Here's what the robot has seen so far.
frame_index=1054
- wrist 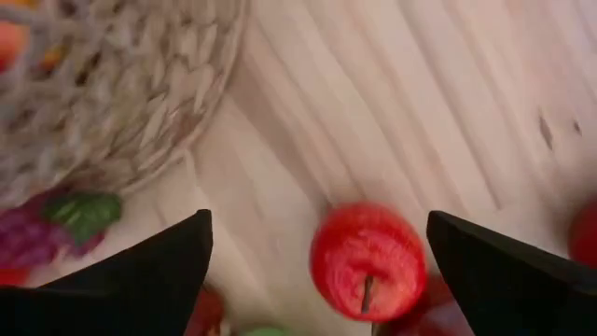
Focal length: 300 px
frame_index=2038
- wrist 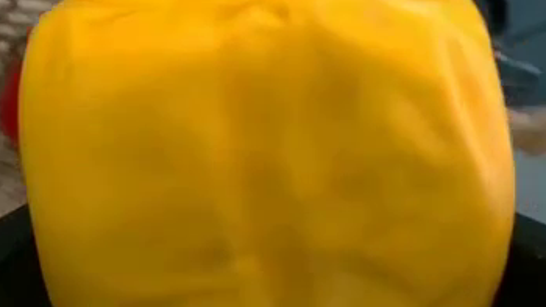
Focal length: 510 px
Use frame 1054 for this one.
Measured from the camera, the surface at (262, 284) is eleven inches away.
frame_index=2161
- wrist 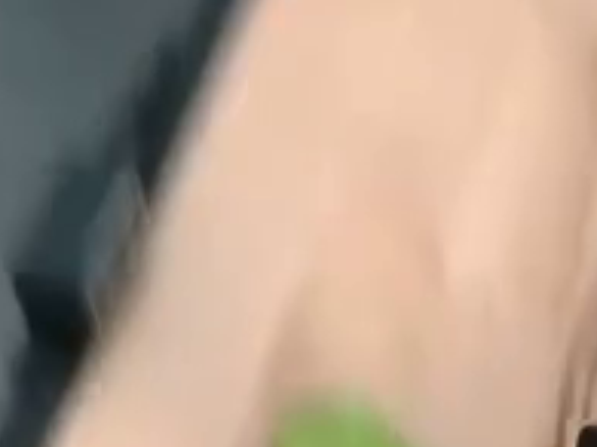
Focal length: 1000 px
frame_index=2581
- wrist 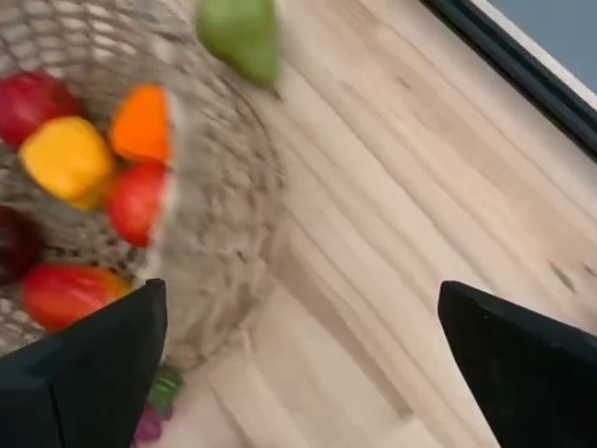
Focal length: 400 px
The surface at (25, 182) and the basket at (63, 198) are four inches apart.
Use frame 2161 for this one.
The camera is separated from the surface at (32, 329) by thirteen inches.
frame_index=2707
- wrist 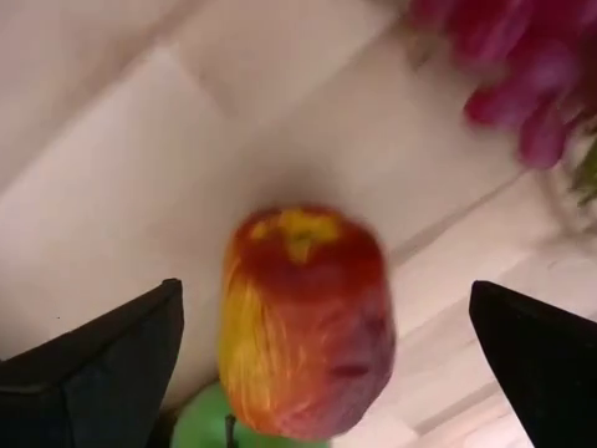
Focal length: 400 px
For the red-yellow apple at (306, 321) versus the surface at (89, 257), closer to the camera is the red-yellow apple at (306, 321).
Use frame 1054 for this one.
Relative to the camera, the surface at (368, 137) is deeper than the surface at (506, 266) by six inches.
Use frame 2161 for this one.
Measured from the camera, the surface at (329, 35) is sixteen inches away.
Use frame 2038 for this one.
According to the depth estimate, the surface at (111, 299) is three inches from the camera.
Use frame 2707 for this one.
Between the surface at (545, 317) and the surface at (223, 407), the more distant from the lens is the surface at (223, 407).
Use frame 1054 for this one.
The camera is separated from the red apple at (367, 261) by seven inches.
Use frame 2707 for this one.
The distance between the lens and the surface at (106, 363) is three inches.
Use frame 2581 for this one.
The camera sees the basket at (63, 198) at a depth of fourteen inches.
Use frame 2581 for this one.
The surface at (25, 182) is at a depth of seventeen inches.
